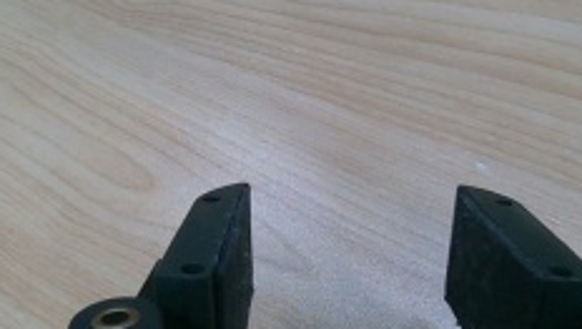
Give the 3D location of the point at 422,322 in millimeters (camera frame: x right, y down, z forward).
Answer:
(29, 35, 117)

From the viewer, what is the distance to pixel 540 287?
69 millimetres

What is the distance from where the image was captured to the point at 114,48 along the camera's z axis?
0.598 feet

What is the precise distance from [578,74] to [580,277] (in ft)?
0.356

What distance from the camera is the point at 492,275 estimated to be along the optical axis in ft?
0.269

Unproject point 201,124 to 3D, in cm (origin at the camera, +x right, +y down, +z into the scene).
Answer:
(-2.5, -1.1, 15.9)

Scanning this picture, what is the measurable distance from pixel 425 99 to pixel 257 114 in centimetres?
4.8

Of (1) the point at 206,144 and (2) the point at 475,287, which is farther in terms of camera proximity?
(1) the point at 206,144

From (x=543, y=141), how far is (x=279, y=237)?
0.245ft

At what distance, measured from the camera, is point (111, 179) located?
14.9cm

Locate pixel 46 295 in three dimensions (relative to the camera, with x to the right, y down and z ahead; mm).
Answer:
(-58, 31, 129)

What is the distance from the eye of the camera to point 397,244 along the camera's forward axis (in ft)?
0.424

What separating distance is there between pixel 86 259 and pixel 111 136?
1.56 inches

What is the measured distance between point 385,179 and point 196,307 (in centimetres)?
8.0

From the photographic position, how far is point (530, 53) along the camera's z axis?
164mm

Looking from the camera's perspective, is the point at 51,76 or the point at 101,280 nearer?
the point at 101,280

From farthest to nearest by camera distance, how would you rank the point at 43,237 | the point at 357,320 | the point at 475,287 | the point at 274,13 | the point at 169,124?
the point at 274,13 → the point at 169,124 → the point at 43,237 → the point at 357,320 → the point at 475,287

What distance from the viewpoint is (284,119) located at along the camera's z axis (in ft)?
0.515

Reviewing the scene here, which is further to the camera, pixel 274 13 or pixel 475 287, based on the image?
pixel 274 13

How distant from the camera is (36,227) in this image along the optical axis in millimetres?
142

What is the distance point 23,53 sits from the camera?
18.5cm

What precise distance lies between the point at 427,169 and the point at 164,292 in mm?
89

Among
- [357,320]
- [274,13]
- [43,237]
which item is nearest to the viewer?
[357,320]
